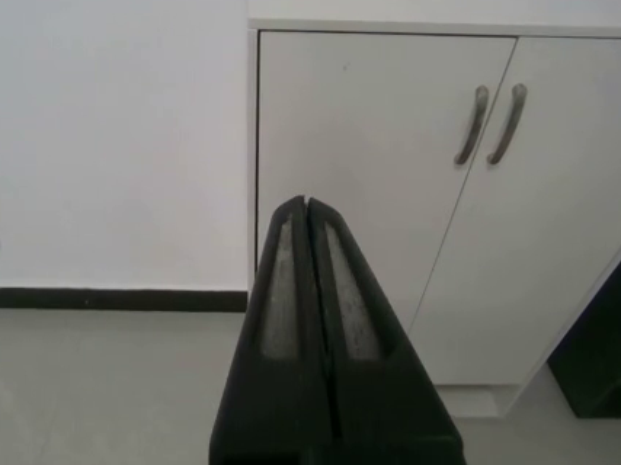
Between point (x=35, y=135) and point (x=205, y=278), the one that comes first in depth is point (x=35, y=135).
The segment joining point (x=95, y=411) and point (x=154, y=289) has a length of 31.2 centimeters.
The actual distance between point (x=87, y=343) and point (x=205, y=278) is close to 33.3 centimeters.
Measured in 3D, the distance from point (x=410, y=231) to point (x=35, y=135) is 72.4 centimeters.
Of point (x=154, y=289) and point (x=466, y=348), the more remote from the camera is point (x=154, y=289).
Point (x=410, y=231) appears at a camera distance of 70.6 centimeters.
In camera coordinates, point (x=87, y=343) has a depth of 113.3 centimeters.
